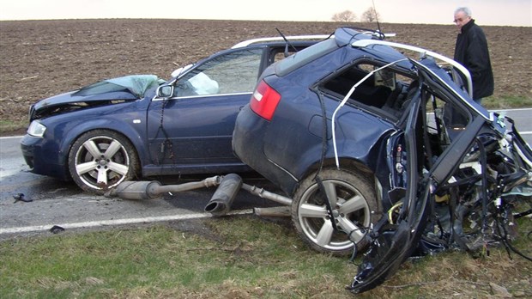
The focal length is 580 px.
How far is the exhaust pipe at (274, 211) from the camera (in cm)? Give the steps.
Edges: (253, 211), (290, 211)
Actual size ≈ 33.6 cm
Size in pixels = 290 − 253 = 37 px
Depth = focal length × actual size / size in pixels = 580 × 33.6 / 37 = 526.7 cm
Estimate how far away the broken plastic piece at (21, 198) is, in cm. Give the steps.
Edges: (13, 198), (32, 199)
Actual size ≈ 20.2 cm
Size in pixels = √((32 − 13)² + (199 − 198)²) = 19 px
Depth = focal length × actual size / size in pixels = 580 × 20.2 / 19 = 616.6 cm
